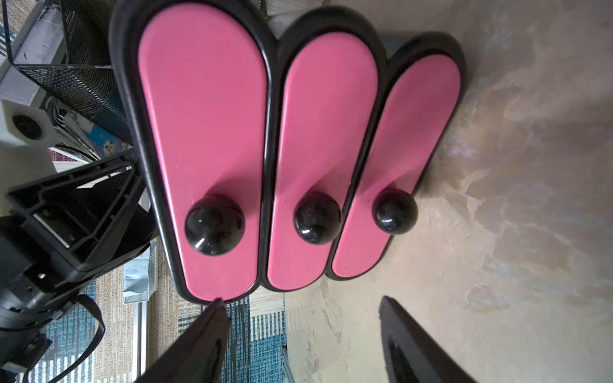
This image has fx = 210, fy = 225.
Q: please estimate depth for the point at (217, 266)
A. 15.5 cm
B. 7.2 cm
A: A
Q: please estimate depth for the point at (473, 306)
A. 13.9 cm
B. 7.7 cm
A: A
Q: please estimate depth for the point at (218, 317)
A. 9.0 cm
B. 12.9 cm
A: A
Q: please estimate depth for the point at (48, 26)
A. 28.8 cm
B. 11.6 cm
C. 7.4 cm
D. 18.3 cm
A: A
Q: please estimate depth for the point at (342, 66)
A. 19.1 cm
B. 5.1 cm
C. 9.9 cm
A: C
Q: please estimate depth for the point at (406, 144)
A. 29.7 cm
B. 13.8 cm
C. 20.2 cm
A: B
